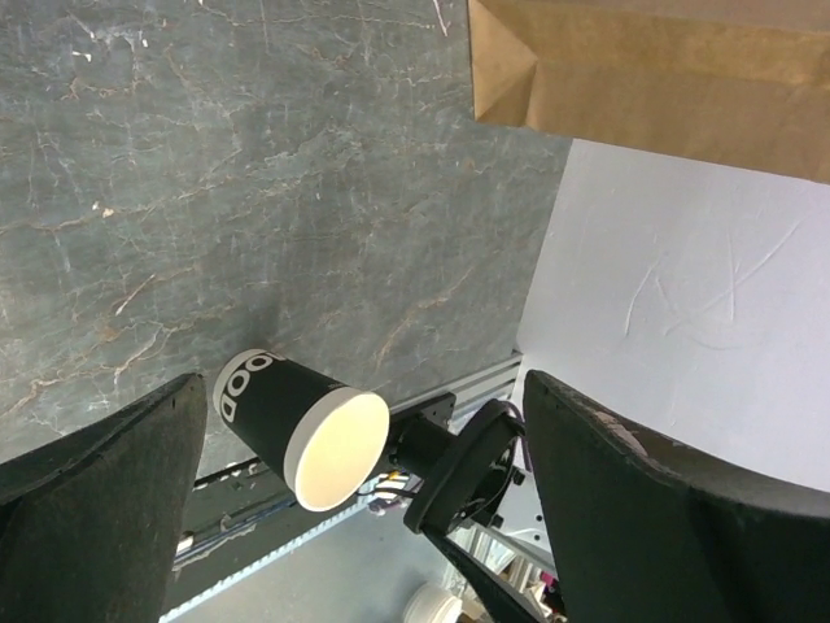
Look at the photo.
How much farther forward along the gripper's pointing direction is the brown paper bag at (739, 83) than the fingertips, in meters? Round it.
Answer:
0.31 meters
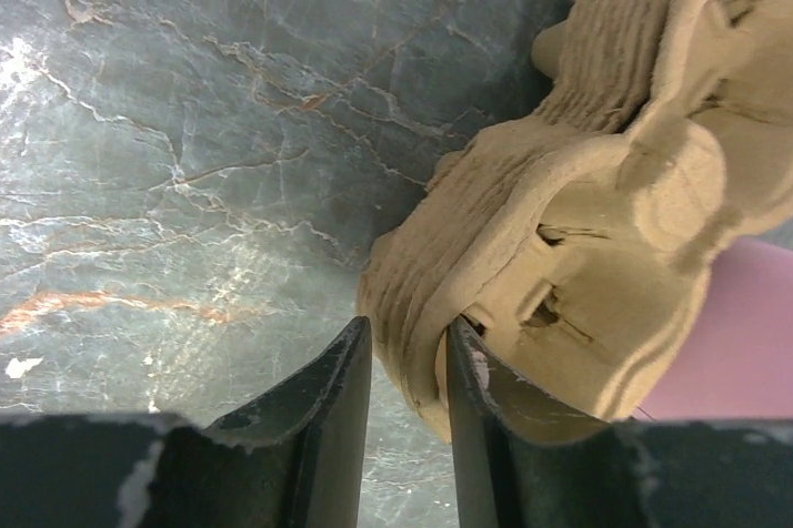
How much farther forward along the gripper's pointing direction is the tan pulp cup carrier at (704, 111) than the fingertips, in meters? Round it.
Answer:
0.08 meters
